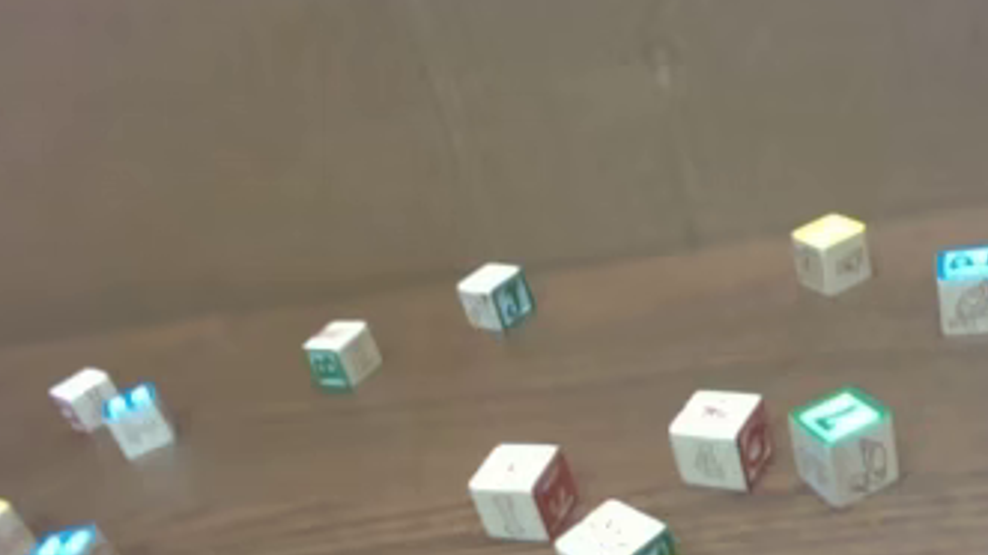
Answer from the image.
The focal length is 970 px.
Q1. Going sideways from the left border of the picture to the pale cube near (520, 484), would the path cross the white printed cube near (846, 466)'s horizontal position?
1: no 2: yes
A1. 1

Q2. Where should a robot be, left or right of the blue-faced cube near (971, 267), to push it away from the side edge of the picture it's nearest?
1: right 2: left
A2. 1

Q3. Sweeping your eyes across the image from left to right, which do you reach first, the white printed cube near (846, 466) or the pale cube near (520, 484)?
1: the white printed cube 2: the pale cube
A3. 2

